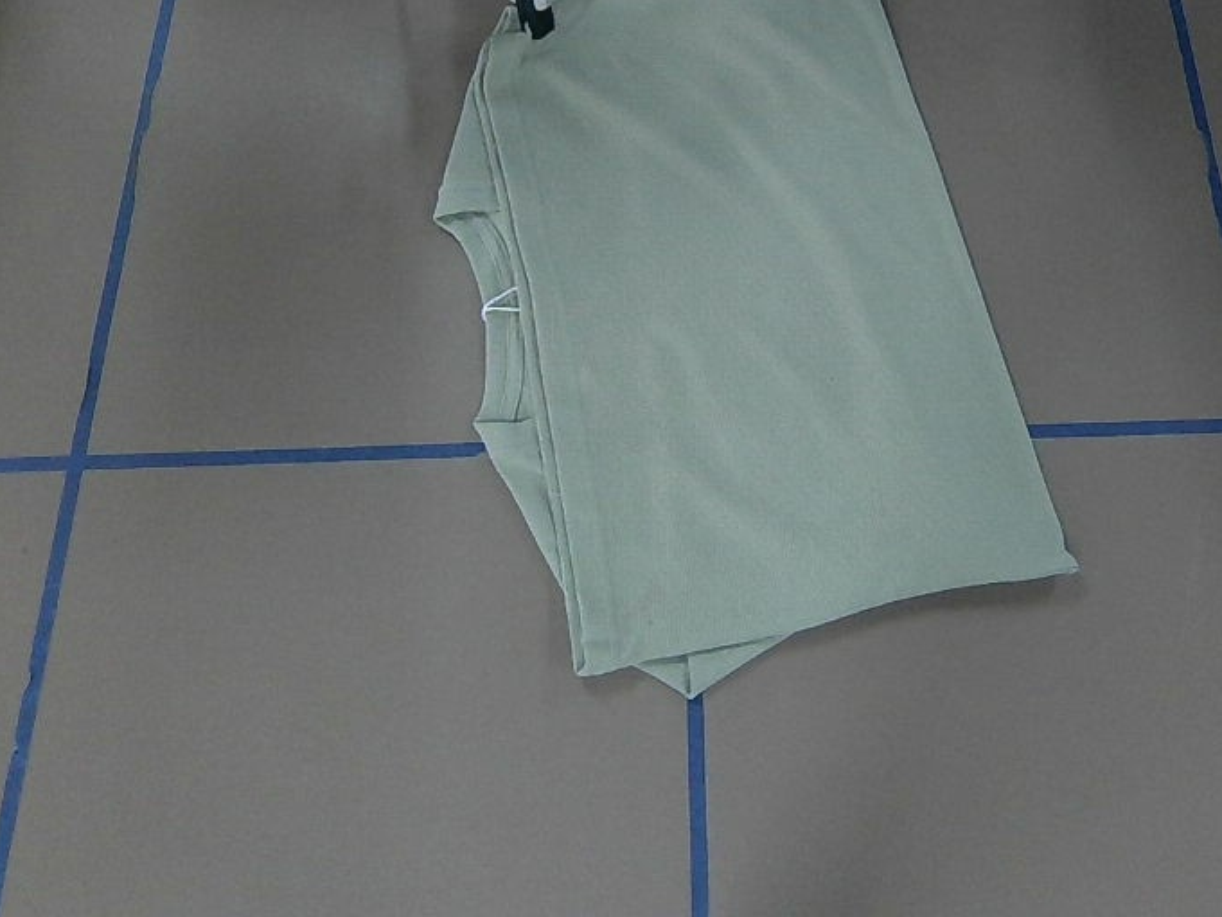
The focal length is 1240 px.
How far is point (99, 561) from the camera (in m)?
0.783
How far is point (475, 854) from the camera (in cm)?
72.5
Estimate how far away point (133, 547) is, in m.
0.789
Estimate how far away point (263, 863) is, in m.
0.719
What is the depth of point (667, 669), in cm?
76.6
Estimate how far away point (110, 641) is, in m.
0.765
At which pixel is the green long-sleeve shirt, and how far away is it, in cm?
(768, 394), 84.2 cm
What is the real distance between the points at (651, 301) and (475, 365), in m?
0.128
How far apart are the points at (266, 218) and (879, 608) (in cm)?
50.8
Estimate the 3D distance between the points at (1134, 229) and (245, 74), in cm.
67.5
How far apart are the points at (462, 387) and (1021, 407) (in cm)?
38.2
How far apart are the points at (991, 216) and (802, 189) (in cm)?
14.2
